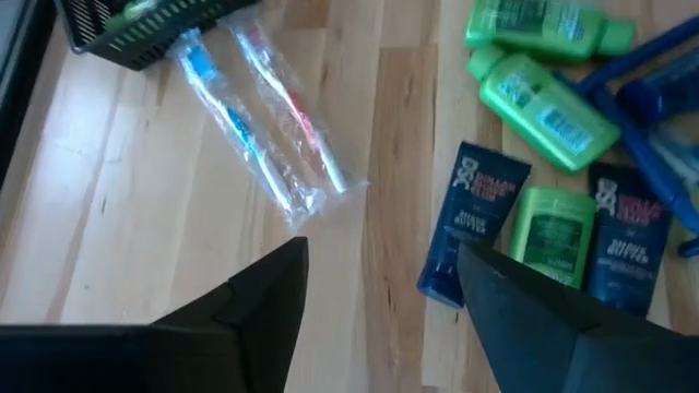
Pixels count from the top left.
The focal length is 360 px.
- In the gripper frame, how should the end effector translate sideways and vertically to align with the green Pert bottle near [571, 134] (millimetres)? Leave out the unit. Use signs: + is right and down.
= [115, -22]
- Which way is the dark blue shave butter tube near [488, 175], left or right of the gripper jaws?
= right
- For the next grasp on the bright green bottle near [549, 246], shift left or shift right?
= right
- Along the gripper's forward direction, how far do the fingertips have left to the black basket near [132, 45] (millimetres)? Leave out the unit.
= 199
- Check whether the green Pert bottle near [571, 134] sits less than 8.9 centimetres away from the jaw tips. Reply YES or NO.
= NO
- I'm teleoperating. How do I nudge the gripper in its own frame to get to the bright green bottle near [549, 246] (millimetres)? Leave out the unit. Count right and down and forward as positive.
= [96, 33, 73]
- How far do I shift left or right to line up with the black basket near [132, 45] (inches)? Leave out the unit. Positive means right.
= -7.1
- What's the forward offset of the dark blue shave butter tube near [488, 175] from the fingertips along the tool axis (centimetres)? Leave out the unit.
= 11.5
